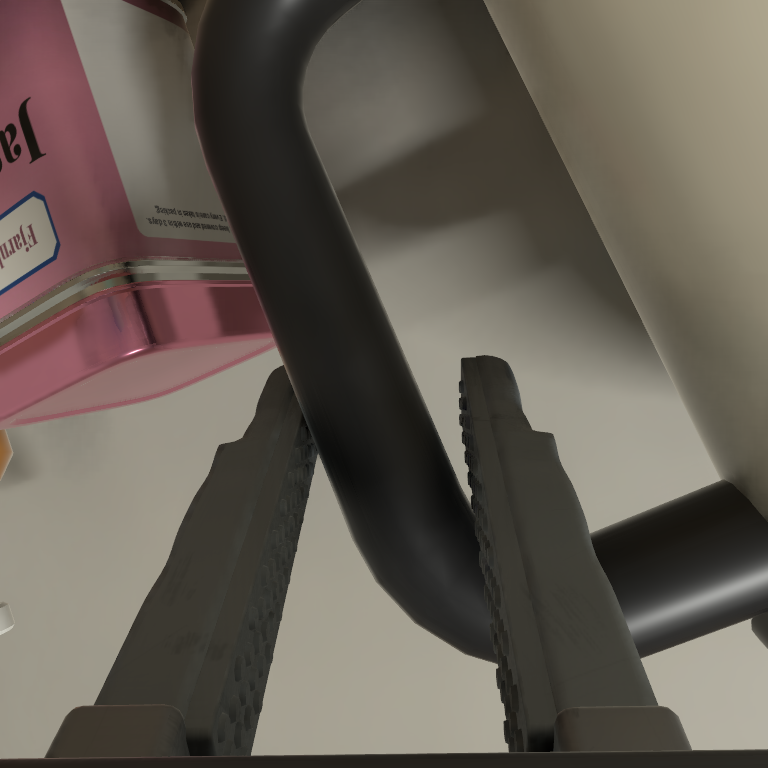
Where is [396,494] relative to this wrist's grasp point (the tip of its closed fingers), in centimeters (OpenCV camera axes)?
(0.1, 1.8, -3.8)

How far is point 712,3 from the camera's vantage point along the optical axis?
88 mm

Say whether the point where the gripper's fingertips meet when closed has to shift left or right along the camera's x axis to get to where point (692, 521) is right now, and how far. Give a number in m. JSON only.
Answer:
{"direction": "right", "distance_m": 0.053}

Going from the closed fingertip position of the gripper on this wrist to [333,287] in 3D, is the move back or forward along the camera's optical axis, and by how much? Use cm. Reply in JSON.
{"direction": "back", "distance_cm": 3.5}

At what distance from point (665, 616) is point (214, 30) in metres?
0.13

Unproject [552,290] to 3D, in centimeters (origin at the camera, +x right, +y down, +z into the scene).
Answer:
(5.9, -3.3, 24.9)

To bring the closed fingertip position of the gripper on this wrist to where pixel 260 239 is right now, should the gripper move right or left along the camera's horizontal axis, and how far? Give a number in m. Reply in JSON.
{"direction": "left", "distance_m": 0.025}

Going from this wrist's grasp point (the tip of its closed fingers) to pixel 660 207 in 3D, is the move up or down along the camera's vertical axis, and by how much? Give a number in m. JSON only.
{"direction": "up", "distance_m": 0.029}

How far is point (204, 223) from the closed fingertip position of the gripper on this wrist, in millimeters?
82

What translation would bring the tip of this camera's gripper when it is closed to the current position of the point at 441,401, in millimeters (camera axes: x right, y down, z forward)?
(21, 5, 106)

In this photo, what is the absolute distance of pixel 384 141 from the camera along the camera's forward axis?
0.27 meters

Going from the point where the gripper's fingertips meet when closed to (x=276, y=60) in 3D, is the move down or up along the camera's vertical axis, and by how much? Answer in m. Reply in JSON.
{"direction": "up", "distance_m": 0.064}

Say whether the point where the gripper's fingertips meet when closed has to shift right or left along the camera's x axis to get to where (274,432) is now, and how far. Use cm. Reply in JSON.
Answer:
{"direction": "left", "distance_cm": 2.2}

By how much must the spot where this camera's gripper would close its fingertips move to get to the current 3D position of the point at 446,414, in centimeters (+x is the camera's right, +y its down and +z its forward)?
(2.2, 1.0, 10.5)

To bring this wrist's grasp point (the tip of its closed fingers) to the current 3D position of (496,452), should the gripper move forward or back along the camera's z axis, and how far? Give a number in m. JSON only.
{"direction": "back", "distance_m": 0.044}

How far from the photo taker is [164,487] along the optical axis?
349mm

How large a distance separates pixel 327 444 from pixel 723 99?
0.277 feet

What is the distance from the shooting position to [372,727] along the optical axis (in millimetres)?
309

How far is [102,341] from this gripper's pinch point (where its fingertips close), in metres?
0.07

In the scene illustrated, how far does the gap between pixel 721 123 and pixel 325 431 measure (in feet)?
0.27
